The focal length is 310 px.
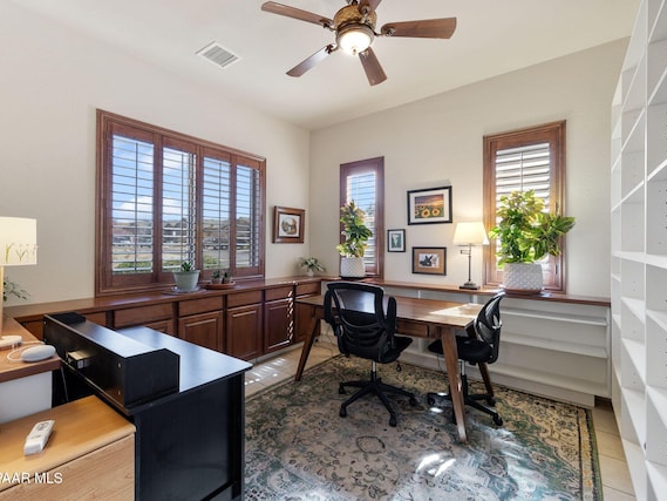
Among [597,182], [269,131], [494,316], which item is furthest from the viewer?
[269,131]

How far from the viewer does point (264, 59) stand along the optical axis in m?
3.00

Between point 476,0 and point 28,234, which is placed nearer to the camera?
point 28,234

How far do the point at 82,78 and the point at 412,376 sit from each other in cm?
415

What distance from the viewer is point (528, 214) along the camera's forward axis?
2965 mm

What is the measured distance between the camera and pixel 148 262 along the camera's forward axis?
3072mm

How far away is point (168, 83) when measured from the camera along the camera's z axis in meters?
3.21

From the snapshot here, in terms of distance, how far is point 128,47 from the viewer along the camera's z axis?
2802 millimetres

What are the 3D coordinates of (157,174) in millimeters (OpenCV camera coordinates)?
(-1798, -779, 3135)

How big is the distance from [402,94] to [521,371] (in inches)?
127

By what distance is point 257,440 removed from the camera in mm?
2149

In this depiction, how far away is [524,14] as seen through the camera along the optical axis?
248 cm

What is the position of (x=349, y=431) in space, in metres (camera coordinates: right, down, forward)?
(0.11, 1.31, 2.29)

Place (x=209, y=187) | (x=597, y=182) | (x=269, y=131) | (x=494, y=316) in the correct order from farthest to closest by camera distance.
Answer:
(x=269, y=131) → (x=209, y=187) → (x=597, y=182) → (x=494, y=316)

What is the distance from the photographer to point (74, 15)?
7.87 feet

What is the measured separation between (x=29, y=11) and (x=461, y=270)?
449 cm

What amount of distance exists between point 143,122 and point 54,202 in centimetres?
110

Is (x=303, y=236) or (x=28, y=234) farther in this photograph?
(x=303, y=236)

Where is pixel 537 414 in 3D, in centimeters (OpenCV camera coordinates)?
(163, 132, 260)

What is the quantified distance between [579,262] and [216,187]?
3.81 m

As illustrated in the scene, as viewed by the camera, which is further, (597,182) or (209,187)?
(209,187)

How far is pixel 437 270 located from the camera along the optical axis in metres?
3.76

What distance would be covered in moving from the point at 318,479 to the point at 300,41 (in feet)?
10.8
